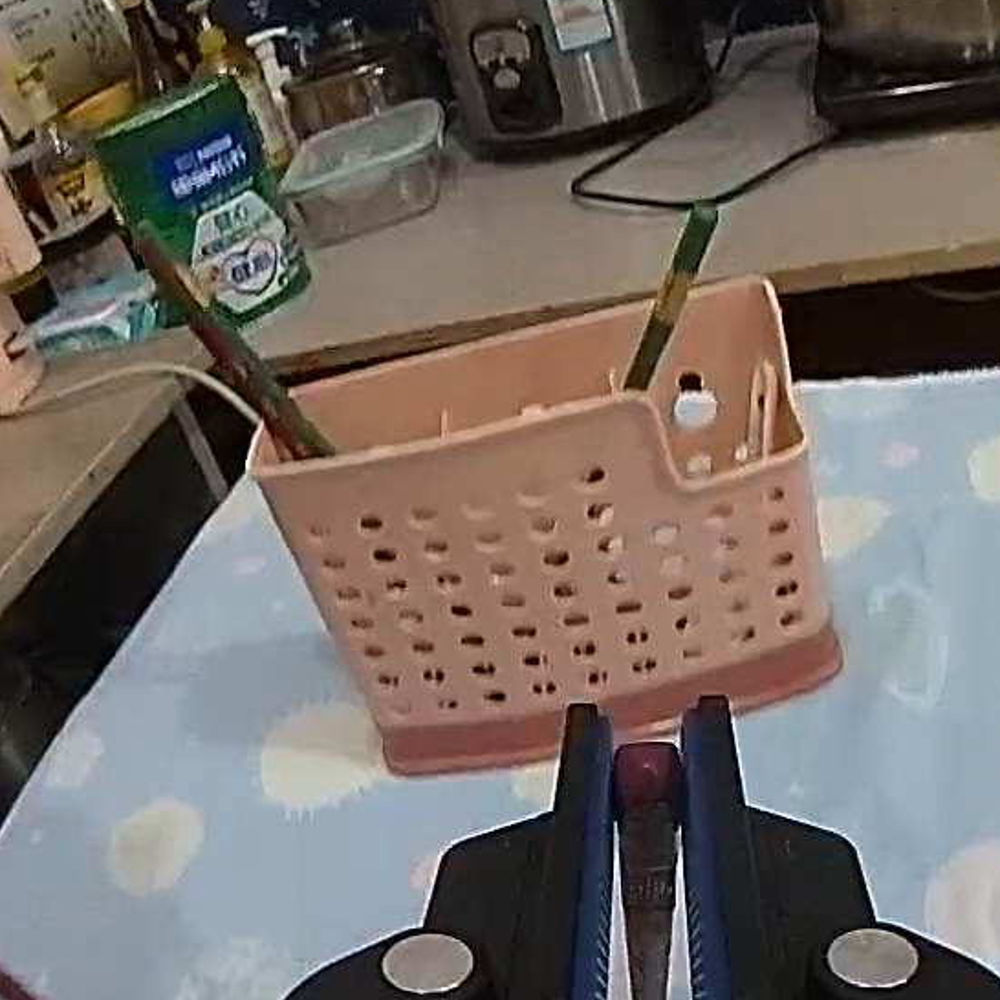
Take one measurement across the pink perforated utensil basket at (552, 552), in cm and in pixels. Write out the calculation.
Actual size ≈ 18.1 cm
Edge pixels: (319, 614), (810, 460)
Size in the image = √((810 − 319)² + (614 − 460)²) = 515 px
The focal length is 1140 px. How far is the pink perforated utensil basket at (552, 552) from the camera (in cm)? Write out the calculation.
Depth = focal length × actual size / size in the image = 1140 × 18.1 / 515 = 40.1 cm
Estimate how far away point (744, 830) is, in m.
0.092
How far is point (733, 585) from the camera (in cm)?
40.2
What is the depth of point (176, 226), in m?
0.802
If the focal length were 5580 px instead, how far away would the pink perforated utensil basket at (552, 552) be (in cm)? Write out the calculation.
Depth = focal length × actual size / size in the image = 5580 × 18.1 / 515 = 196.1 cm
